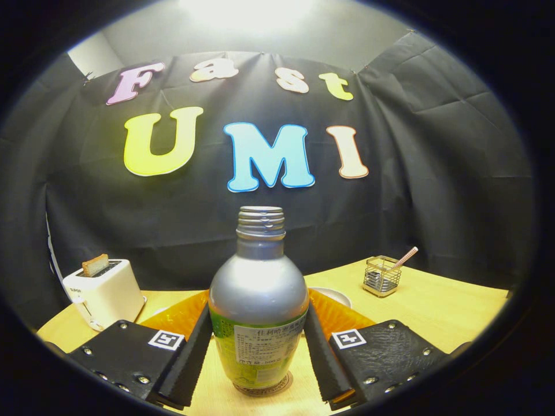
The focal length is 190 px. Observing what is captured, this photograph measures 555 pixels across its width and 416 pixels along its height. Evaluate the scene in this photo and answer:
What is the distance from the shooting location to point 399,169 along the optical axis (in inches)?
32.50

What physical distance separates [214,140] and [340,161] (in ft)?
1.666

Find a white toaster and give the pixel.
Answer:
(104,291)

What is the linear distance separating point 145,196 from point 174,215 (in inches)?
4.82

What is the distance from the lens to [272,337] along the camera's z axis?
0.082 meters

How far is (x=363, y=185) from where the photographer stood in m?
0.791

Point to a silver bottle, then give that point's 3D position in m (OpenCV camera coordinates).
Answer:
(259, 288), at (-0.009, 0.047, 0.088)

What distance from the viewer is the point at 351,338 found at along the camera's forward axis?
2.44 inches

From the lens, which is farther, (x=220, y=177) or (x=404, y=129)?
(x=404, y=129)

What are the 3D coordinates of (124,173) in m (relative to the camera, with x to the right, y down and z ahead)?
(-0.499, -0.140, 0.467)

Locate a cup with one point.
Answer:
[335,296]

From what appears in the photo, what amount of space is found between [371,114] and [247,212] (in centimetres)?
116.2

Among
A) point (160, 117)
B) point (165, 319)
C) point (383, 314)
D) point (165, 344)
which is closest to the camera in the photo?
point (165, 344)

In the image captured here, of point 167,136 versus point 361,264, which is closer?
point 167,136

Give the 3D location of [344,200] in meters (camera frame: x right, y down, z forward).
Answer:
(0.276, -0.035, 0.743)

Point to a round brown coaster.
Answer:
(282, 385)

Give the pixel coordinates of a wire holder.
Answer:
(381, 275)

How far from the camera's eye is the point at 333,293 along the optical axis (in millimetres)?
415

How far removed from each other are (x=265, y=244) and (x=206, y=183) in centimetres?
52.7

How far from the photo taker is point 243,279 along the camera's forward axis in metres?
0.092

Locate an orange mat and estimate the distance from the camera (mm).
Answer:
(172, 316), 82 mm

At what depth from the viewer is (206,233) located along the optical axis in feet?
1.824

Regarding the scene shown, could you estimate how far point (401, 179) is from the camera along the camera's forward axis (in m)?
0.822
